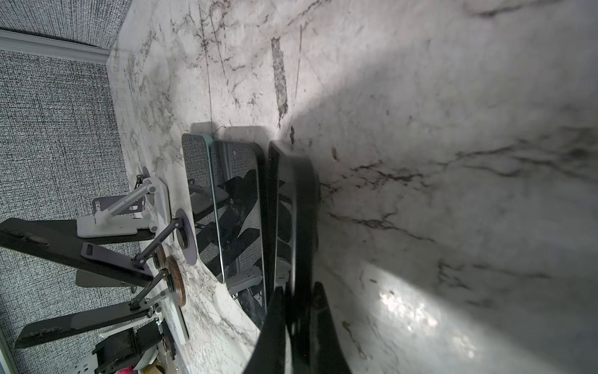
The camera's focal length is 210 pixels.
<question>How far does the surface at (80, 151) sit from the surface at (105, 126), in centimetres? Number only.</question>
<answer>10.6</answer>
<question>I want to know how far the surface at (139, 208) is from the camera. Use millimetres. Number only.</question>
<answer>407</answer>
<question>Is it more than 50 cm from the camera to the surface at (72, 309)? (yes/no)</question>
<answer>yes</answer>
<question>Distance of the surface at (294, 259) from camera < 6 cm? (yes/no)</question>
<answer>no</answer>
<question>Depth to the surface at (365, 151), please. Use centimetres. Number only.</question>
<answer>9.1</answer>
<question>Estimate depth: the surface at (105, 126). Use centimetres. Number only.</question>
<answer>72.9</answer>
